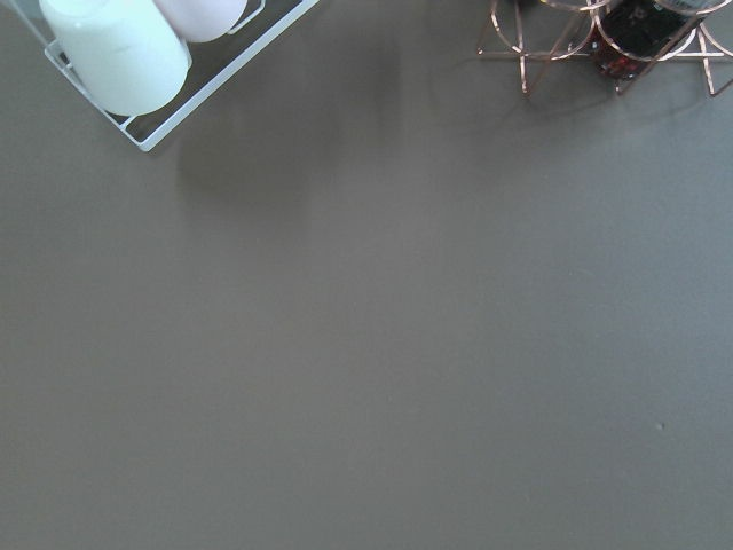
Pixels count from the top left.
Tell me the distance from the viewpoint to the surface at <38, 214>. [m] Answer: It's roughly 0.456 m from the lens.
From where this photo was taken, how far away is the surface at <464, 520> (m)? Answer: Roughly 0.413 m.
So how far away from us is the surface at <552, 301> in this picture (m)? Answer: Maybe 0.453 m.
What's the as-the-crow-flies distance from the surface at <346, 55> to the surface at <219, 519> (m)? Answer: Approximately 0.413 m.
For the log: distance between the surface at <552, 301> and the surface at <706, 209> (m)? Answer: It comes to 0.169 m.
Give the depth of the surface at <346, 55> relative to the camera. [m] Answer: 0.497 m or so.
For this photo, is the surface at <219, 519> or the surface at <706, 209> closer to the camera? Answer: Pretty sure it's the surface at <219, 519>.
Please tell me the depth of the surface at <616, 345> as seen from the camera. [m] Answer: It's roughly 0.447 m from the lens.
